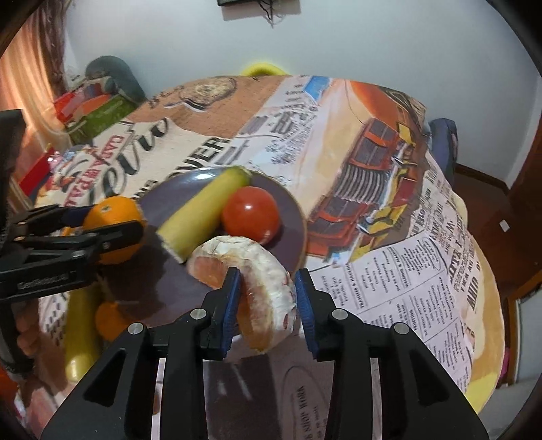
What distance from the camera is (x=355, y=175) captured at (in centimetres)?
22.1

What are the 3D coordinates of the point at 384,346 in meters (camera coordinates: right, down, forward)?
(0.045, 0.046, 0.059)

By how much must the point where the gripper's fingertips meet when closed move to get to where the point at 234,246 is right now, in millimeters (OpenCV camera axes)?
(-21, -22, 5)

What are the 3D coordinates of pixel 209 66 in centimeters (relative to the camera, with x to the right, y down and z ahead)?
(-32.6, -94.1, 95.1)

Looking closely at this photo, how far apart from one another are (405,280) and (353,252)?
0.174ft

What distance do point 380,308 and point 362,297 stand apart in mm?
17

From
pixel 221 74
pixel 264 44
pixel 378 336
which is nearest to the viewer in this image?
pixel 378 336

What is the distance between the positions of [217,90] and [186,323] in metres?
0.471

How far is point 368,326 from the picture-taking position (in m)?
0.069

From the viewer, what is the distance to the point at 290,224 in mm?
181

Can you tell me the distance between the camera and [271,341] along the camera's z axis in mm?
98

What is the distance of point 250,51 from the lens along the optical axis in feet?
2.804

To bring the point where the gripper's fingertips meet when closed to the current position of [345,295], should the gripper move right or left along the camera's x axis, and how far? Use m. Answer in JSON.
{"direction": "right", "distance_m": 0.060}

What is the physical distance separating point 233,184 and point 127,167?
0.213 metres

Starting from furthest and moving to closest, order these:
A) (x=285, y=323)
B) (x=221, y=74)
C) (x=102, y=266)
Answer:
(x=221, y=74) → (x=102, y=266) → (x=285, y=323)

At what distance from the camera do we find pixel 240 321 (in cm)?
11.3

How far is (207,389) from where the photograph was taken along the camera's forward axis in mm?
109

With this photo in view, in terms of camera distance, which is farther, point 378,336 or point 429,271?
point 429,271

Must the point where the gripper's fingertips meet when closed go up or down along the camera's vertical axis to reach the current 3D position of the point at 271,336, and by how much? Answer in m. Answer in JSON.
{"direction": "down", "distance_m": 0.022}

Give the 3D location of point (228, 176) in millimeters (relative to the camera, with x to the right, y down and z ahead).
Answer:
(-36, -48, 202)

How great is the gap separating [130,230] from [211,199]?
3.02 inches

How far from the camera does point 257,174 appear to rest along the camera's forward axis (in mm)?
226

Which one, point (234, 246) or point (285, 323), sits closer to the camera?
point (285, 323)

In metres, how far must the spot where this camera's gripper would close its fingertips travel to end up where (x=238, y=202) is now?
0.068

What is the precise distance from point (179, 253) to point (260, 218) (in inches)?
2.71

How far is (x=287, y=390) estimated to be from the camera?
0.108m
